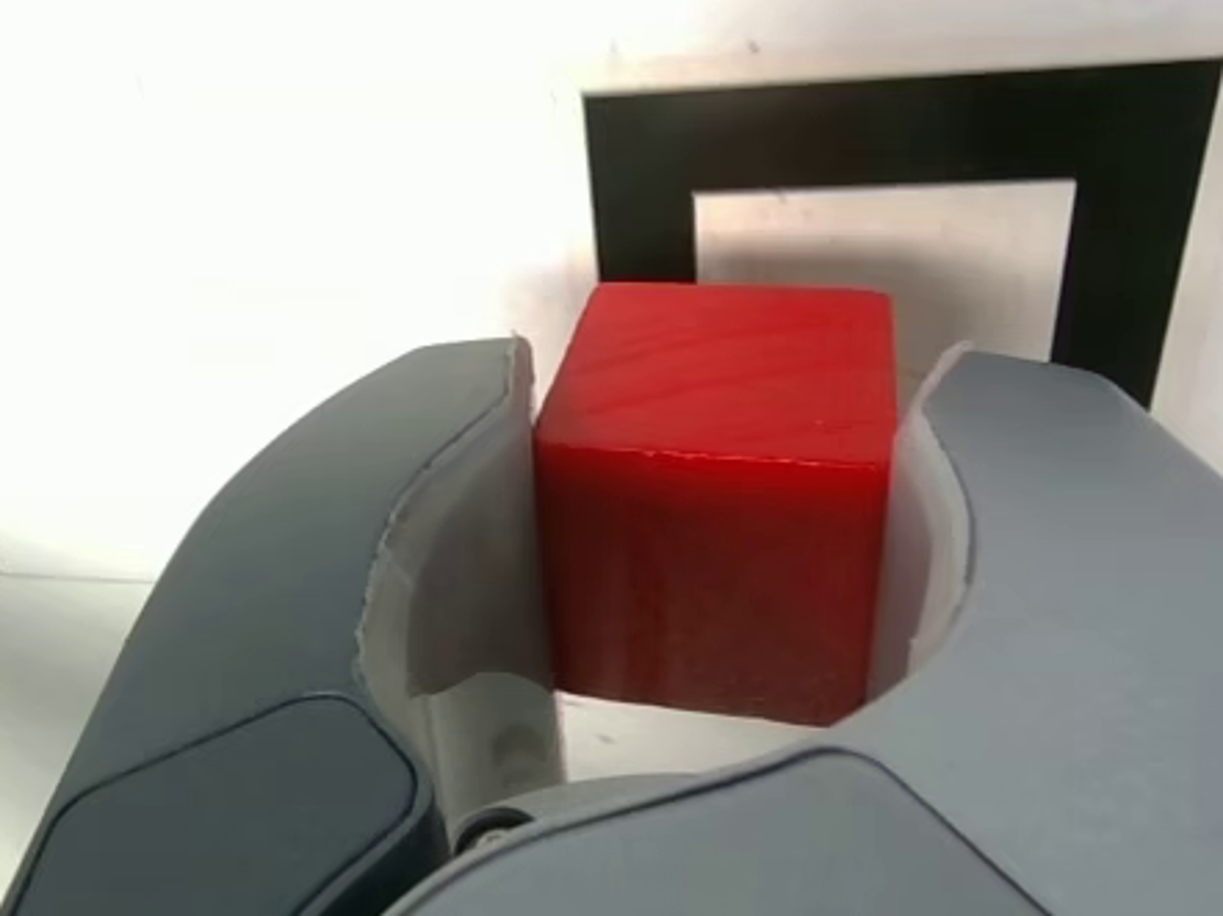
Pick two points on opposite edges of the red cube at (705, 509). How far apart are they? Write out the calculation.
Real size ≈ 5.6 cm
Endpoints: (684, 706), (731, 285)
Size in the image = √((731 - 684)² + (706 - 285)²) = 424 px
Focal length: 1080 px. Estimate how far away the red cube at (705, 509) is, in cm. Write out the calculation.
Distance = focal length × real size / size in the image = 1080 × 5.6 / 424 = 14.3 cm
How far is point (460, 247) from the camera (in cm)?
20.1
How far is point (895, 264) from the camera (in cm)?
18.7
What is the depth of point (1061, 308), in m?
0.18
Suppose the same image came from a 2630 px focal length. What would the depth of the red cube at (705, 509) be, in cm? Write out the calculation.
Distance = focal length × real size / size in the image = 2630 × 5.6 / 424 = 34.7 cm
